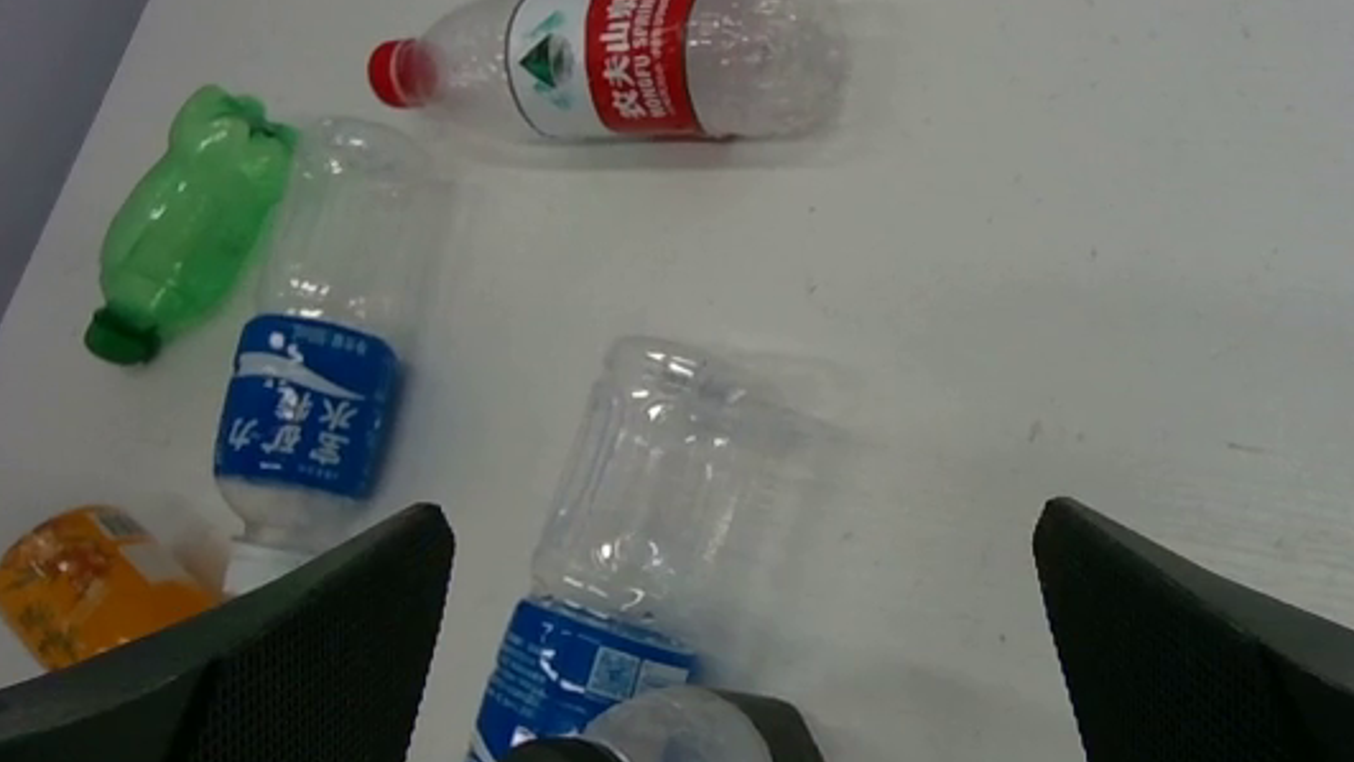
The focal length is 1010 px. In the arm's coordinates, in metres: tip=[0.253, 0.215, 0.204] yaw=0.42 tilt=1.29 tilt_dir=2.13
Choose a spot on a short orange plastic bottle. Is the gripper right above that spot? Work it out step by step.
Short orange plastic bottle: pixel (82, 584)
Where the gripper would land: (1015, 647)
Gap right in the image ≈ -0.364 m
Gap up in the image ≈ 0.034 m
Image right, in the arm's axes = (cos(yaw), sin(yaw)) = (cos(0.42), sin(0.42)) = (0.913, 0.408)
Image up, in the arm's axes = (-sin(yaw), cos(yaw)) = (-0.408, 0.913)
Move = gap right * image right + gap up * image up = -0.364 * (0.913, 0.408) + 0.034 * (-0.408, 0.913) = (-0.346, -0.117) m
New position = tip + move = (0.253, 0.215) + (-0.346, -0.117) = (-0.093, 0.098) m
Distance to move = sqrt((-0.346)^2 + (-0.117)^2) = 0.365 m
Lined up (within 0.02 m)? 0.365 >= 0.02, so no
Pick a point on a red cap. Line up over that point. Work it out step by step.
Red cap: pixel (401, 67)
Where the gripper would land: (1015, 647)
Gap right in the image ≈ -0.245 m
Gap up in the image ≈ 0.267 m
Image right, in the arm's axes = (cos(yaw), sin(yaw)) = (cos(0.42), sin(0.42)) = (0.913, 0.408)
Image up, in the arm's axes = (-sin(yaw), cos(yaw)) = (-0.408, 0.913)
Move = gap right * image right + gap up * image up = -0.245 * (0.913, 0.408) + 0.267 * (-0.408, 0.913) = (-0.333, 0.144) m
New position = tip + move = (0.253, 0.215) + (-0.333, 0.144) = (-0.080, 0.359) m
Distance to move = sqrt((-0.333)^2 + 0.144^2) = 0.363 m
Already lined up (within 0.02 m)? 0.363 >= 0.02, so no
